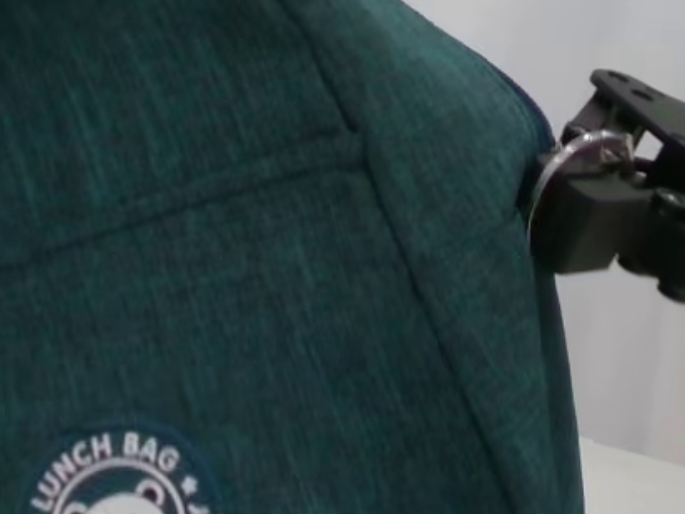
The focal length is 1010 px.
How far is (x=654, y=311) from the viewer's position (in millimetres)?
1170

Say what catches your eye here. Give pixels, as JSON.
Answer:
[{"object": "metal zipper ring", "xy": [576, 148]}]

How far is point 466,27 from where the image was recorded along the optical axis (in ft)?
2.478

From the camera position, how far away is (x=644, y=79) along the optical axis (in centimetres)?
104.1

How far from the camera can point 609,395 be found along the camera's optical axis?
1100mm

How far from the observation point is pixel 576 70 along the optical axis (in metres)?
0.913

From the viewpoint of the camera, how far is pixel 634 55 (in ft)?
3.318

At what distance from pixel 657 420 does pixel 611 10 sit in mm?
530

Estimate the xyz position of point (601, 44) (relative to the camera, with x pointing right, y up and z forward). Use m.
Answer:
(0.239, 0.198, 0.946)

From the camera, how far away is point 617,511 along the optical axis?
0.689 meters

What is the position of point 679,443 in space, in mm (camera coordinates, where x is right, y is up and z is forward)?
(429, -238, 1321)

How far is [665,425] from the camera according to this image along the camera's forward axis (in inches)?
49.86
